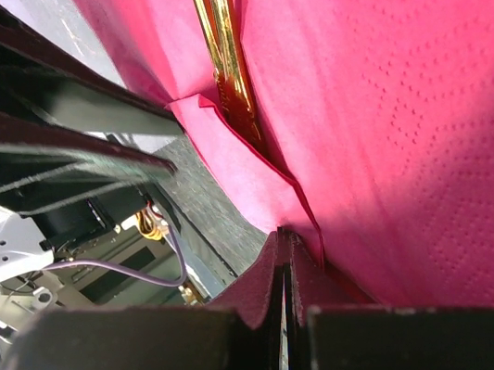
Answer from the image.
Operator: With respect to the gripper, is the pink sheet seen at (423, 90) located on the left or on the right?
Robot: Looks like right.
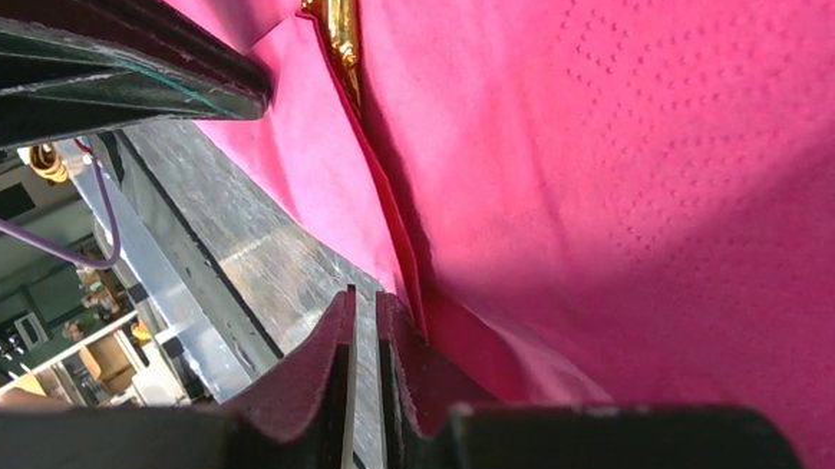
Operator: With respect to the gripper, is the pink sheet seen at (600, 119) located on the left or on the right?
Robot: Looks like right.
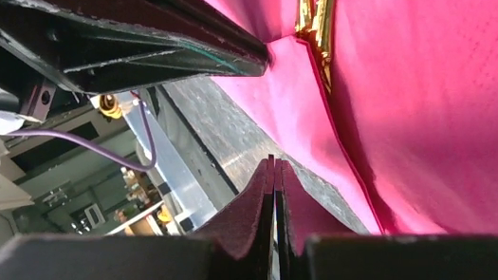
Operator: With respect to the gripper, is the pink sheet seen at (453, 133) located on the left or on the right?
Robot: Looks like right.
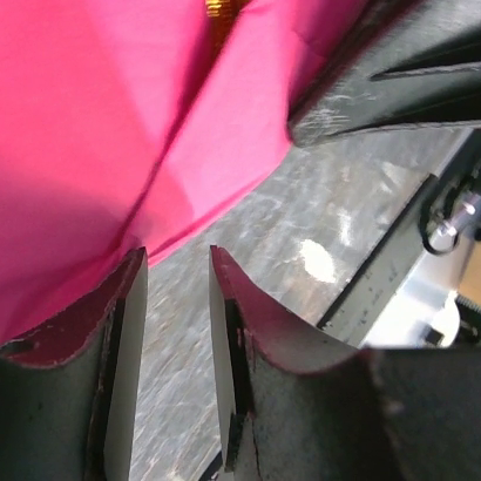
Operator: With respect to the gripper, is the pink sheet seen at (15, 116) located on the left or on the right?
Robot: Looks like left.
